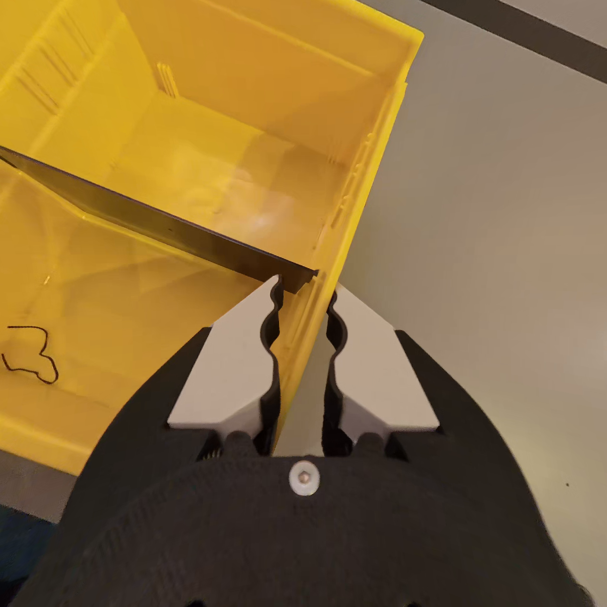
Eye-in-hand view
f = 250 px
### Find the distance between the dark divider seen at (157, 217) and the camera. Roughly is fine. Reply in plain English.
From the viewpoint of this photo, the dark divider seen at (157, 217) is 6 inches away.

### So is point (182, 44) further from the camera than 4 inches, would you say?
Yes

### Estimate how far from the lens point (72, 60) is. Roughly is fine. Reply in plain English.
The range from the camera to point (72, 60) is 6 inches.

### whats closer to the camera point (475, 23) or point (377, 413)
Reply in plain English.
Point (475, 23) and point (377, 413) differ in depth, and the closer of them is point (377, 413).

